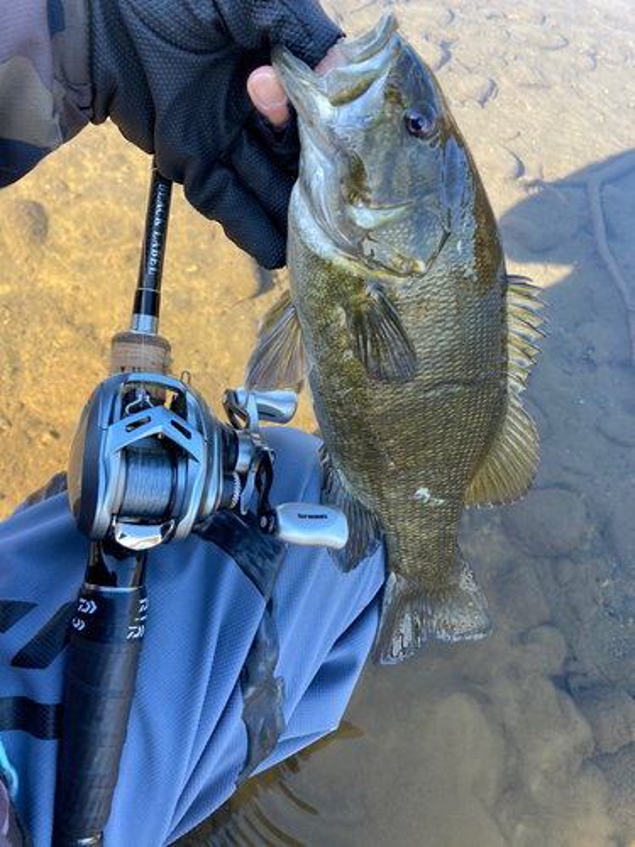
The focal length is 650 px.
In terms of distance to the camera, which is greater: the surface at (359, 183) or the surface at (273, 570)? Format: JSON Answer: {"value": "surface at (273, 570)"}
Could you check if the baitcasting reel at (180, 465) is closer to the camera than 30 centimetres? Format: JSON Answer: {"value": true}
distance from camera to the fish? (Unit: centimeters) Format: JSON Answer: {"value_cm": 28.0}
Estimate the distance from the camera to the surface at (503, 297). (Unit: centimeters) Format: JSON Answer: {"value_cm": 29.7}
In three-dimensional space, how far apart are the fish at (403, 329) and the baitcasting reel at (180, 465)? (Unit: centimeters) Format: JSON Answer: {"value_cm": 11.0}
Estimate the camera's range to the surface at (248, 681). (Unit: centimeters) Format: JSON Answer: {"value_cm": 31.2}
